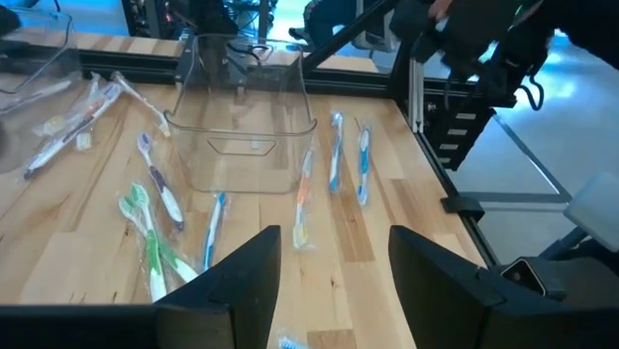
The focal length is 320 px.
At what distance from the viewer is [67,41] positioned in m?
0.505

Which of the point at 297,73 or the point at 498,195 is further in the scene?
the point at 498,195

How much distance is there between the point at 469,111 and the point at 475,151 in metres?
1.558

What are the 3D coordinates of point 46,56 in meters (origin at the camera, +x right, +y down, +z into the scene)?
(-0.464, -0.208, 0.564)

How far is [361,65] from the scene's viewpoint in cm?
73.0

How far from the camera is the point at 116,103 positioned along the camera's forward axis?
0.518 meters

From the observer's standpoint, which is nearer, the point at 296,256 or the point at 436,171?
the point at 296,256

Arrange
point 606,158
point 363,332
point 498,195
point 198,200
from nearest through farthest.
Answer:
point 363,332 < point 198,200 < point 498,195 < point 606,158

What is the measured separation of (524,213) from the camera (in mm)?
1702

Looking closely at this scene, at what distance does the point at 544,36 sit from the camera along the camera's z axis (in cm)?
58.8

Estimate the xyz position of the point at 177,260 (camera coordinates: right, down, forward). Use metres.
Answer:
(-0.134, 0.087, 0.326)

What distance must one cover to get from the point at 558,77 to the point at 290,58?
12.457 feet

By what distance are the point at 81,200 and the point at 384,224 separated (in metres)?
0.370

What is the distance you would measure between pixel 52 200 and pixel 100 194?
49 millimetres

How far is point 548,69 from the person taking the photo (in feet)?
11.082

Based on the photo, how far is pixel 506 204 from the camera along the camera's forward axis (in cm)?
173.8

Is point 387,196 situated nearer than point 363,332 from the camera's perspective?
No

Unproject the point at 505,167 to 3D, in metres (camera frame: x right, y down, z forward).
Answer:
(1.232, -0.046, 1.997)

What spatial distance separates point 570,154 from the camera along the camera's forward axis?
221.8 centimetres

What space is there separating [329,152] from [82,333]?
47.8 cm

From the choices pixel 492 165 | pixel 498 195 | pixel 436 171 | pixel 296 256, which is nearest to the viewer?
pixel 296 256

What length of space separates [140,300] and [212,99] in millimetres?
366

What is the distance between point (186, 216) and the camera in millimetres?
381
